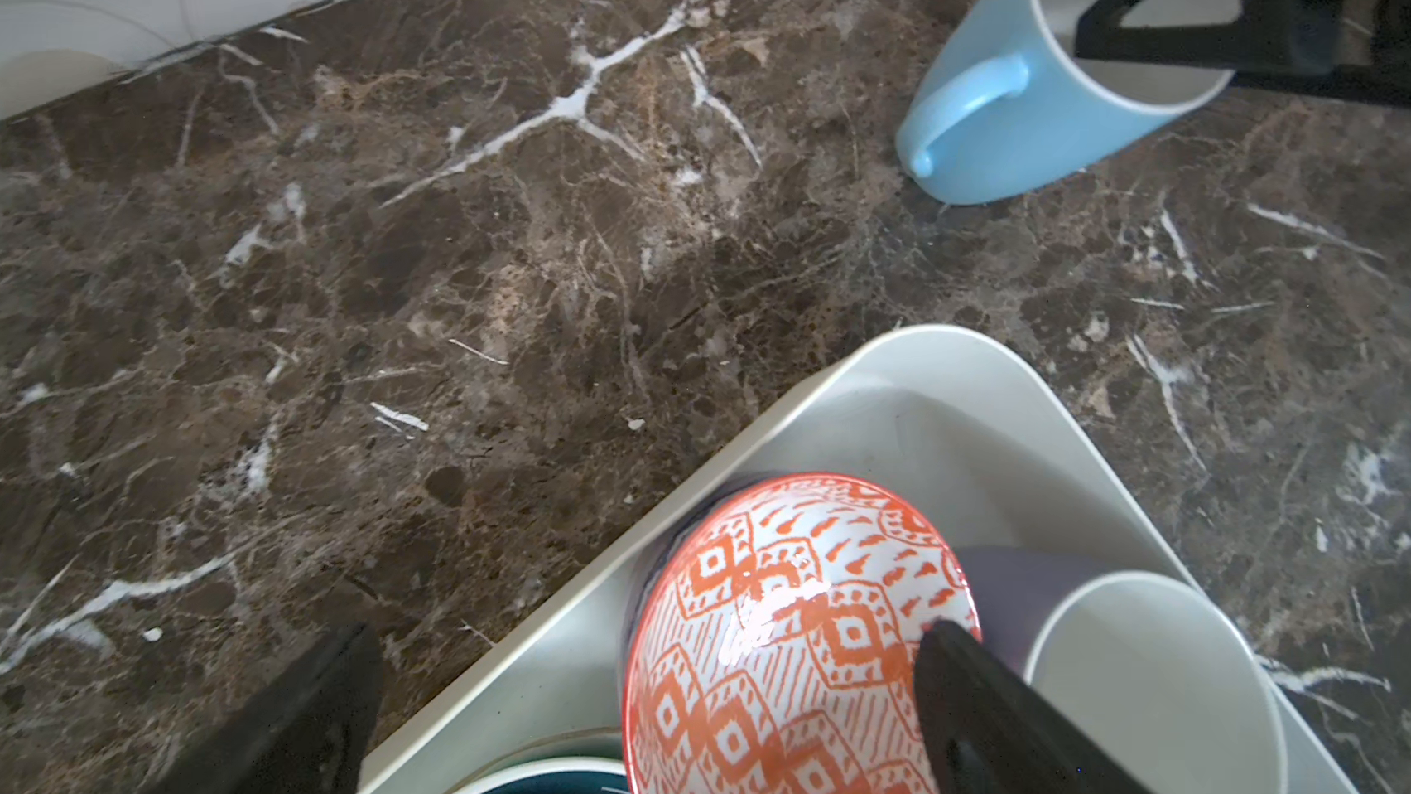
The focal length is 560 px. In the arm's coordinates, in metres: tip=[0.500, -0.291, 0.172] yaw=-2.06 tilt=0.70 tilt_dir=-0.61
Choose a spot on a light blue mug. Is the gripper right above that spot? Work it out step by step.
Light blue mug: pixel (1022, 113)
Spot straight below the gripper: (608, 545)
Gap right in the picture ≈ 0.151 m
Gap up in the picture ≈ 0.149 m
Picture right, in the arm's axes = (cos(yaw), sin(yaw)) = (cos(-2.06), sin(-2.06)) = (-0.470, -0.883)
Picture up, in the arm's axes = (-sin(yaw), cos(yaw)) = (0.883, -0.470)
Move = gap right × picture right + gap up × picture up = 0.151 × (-0.470, -0.883) + 0.149 × (0.883, -0.470) = (0.061, -0.203) m
Target = tip + move = (0.500, -0.291) + (0.061, -0.203) = (0.561, -0.494) m
Length of the move = √(0.061² + (-0.203)²) = 0.212 m
Lined up (within 0.02 m)? 0.212 ≥ 0.02, so no
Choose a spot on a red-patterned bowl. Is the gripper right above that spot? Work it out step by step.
Red-patterned bowl: pixel (796, 599)
Spot straight below the gripper: (608, 545)
Gap right in the picture ≈ 0.069 m
Gap up in the picture ≈ -0.015 m
Picture right, in the arm's axes = (cos(yaw), sin(yaw)) = (cos(-2.06), sin(-2.06)) = (-0.470, -0.883)
Picture up, in the arm's axes = (-sin(yaw), cos(yaw)) = (0.883, -0.470)
Move = gap right × picture right + gap up × picture up = 0.069 × (-0.470, -0.883) + (-0.015) × (0.883, -0.470) = (-0.046, -0.054) m
Target = tip + move = (0.500, -0.291) + (-0.046, -0.054) = (0.454, -0.345) m
Length of the move = √((-0.046)² + (-0.054)²) = 0.071 m
Lined up (within 0.02 m)? 0.071 ≥ 0.02, so no
